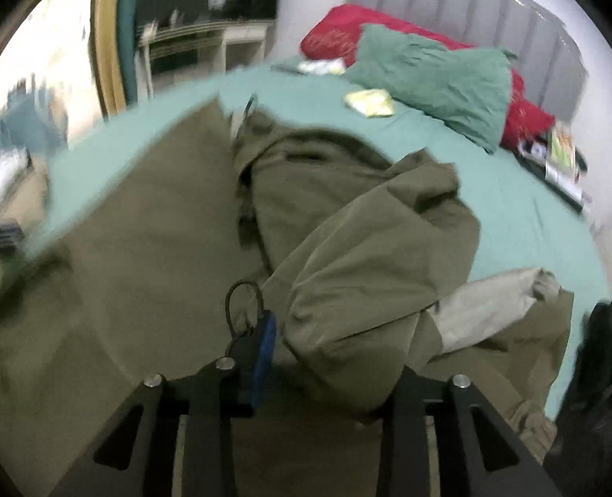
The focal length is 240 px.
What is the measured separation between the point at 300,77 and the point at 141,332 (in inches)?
38.77

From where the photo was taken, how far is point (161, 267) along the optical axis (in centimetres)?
21.9

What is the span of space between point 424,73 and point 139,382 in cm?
94.3

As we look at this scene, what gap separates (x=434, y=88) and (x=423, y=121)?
12.4cm

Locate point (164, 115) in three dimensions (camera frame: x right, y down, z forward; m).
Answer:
(-0.393, -0.377, 0.526)

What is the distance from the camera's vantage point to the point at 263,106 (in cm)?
55.2

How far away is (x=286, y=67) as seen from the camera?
882mm

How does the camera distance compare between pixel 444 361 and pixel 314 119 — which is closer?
pixel 444 361

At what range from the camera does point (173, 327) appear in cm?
19.3

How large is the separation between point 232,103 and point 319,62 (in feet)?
1.979

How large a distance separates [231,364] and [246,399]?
1.5 centimetres

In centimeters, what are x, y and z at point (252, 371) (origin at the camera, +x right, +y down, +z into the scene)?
(-1.8, 4.0, 7.2)

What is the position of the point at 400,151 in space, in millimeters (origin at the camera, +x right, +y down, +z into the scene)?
(196, -203, 453)

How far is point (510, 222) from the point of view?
1.170 feet

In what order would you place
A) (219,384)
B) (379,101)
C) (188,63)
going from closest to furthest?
(219,384) < (379,101) < (188,63)

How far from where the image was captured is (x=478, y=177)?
441mm

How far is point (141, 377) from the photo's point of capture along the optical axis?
0.159 m

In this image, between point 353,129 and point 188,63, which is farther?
point 188,63

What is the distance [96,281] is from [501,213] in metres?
0.659

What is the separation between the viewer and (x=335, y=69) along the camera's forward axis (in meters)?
0.839

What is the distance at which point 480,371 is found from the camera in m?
0.185

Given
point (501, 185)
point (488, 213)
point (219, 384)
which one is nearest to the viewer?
point (219, 384)

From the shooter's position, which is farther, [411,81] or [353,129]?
[411,81]
